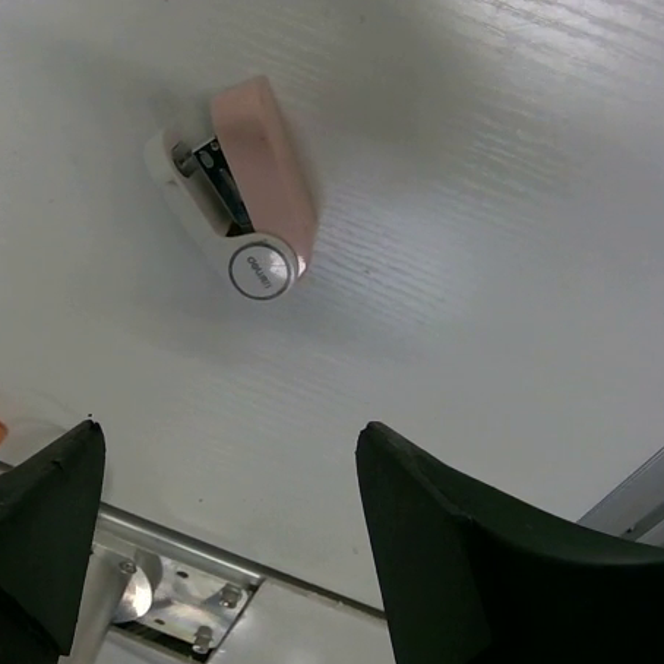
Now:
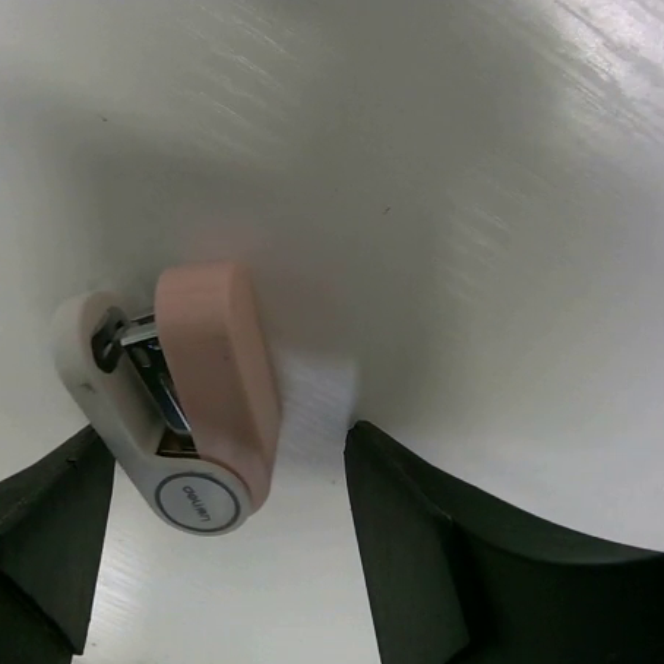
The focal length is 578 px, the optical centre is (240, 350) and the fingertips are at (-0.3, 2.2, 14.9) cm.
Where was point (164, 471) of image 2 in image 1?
[233, 247]
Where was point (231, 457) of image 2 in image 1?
[279, 227]
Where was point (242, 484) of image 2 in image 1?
[289, 248]
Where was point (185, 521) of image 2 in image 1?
[252, 292]
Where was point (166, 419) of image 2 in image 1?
[230, 212]
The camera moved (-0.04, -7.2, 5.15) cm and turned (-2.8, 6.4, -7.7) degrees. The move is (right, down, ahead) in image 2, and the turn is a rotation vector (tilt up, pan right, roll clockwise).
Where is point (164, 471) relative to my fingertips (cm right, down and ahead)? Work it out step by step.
In image 1: (233, 247)
Lens distortion: small
With the camera's turn undone = (233, 247) rotated by (2.8, -6.4, 7.7) degrees = (184, 212)
Disparity in y = 212 − 471 = -259 px
Pixels from centre = 212 − 350 = -138 px
Depth = (focal length × move down − pixels from centre × move ahead) / disparity = (578 × (-7.2) − (-138) × 5.15) / (-259) = (-4161.6 − (-710.7)) / (-259) = -3450.9 / (-259) = 13.3 cm
Right of the camera = (x − centre x) × depth / focal length = (164 − 240) × 13.3 / 578 = -1.7 cm
Down from the camera = (y − centre y) × depth / focal length = (471 − 350) × 13.3 / 578 = 2.8 cm
From the fingertips = (right, down, depth) − fingertips = (-1.7, 2.8, 13.3) − (-0.3, 2.2, 14.9) = (-1.4, 0.6, -1.6) cm
Is that point where the fingertips would close? yes
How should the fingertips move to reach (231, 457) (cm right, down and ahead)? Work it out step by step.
In image 1: (279, 227)
Lens distortion: small
With the camera's turn undone = (279, 227) rotated by (2.8, -6.4, 7.7) degrees = (233, 200)
Disparity in y = 200 − 457 = -257 px
Pixels from centre = 200 − 350 = -150 px
Depth = (focal length × move down − pixels from centre × move ahead) / disparity = (578 × (-7.2) − (-150) × 5.15) / (-257) = (-4161.6 − (-772.5)) / (-257) = -3389.1 / (-257) = 13.2 cm
Right of the camera = (x − centre x) × depth / focal length = (231 − 240) × 13.2 / 578 = -0.2 cm
Down from the camera = (y − centre y) × depth / focal length = (457 − 350) × 13.2 / 578 = 2.4 cm
From the fingertips = (right, down, depth) − fingertips = (-0.2, 2.4, 13.2) − (-0.3, 2.2, 14.9) = (0.1, 0.2, -1.7) cm
Is that point where the fingertips would close? maybe
